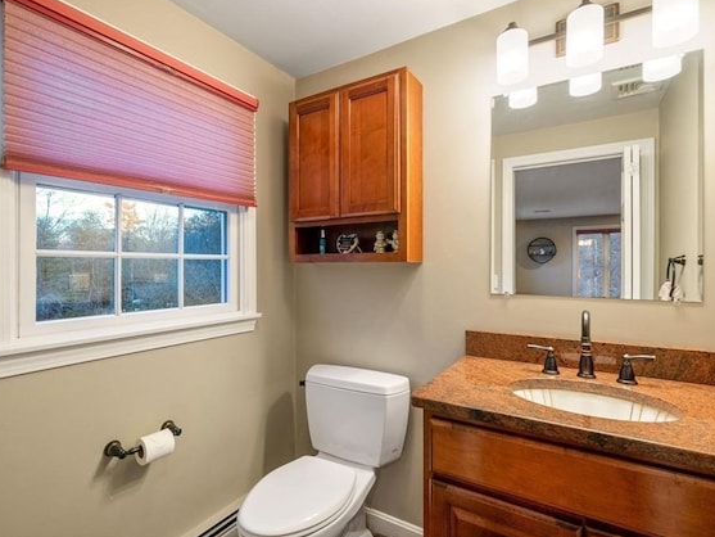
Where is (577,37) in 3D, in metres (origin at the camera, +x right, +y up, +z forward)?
(0.78, 0.82, 1.32)

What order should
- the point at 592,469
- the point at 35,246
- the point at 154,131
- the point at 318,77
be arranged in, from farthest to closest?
1. the point at 318,77
2. the point at 154,131
3. the point at 35,246
4. the point at 592,469

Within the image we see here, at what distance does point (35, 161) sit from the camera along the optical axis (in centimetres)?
108

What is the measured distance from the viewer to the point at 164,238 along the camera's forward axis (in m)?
1.57

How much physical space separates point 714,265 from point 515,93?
3.02ft

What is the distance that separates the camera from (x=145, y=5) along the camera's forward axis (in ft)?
4.62

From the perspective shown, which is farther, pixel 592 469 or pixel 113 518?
pixel 113 518

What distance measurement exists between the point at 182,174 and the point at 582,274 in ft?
5.28

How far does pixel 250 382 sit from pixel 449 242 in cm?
119

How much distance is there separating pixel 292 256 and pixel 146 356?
2.56ft

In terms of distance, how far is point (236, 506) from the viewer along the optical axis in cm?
178

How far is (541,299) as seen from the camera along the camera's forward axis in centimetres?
148

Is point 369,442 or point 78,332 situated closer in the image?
point 78,332

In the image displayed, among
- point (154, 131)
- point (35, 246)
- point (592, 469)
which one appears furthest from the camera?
point (154, 131)

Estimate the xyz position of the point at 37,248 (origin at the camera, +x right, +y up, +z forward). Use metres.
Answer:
(-1.03, 0.06, 1.17)

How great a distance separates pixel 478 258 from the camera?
1.60 meters

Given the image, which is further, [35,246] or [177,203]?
[177,203]

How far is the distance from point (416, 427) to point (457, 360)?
1.33 feet

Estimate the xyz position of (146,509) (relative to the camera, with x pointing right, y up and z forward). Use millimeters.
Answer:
(-814, -929, 1421)

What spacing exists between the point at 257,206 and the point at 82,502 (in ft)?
4.43

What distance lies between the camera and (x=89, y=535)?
1256mm

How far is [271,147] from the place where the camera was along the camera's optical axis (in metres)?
1.96

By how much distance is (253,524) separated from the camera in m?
1.23
